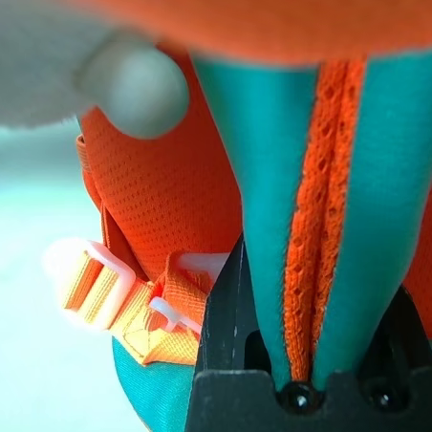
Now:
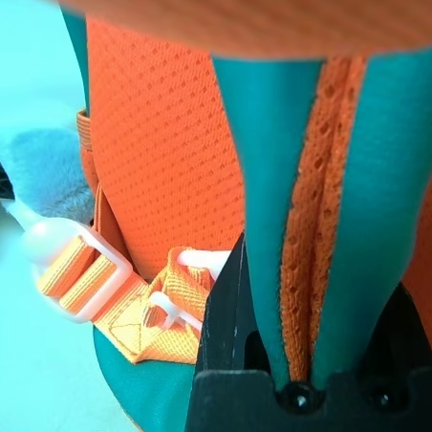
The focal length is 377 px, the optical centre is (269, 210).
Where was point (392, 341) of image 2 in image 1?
on the gripper
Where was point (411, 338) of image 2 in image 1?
on the gripper
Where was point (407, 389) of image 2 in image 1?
on the gripper
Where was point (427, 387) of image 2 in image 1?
on the gripper
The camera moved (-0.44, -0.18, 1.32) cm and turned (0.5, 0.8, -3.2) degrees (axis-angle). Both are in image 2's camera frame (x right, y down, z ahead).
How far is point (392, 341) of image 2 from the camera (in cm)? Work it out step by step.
In image 1: it moves with the camera, so can't triangulate
Depth by eye: about 7.3 cm
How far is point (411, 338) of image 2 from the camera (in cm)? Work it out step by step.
In image 1: it moves with the camera, so can't triangulate
Depth by eye: about 7.4 cm
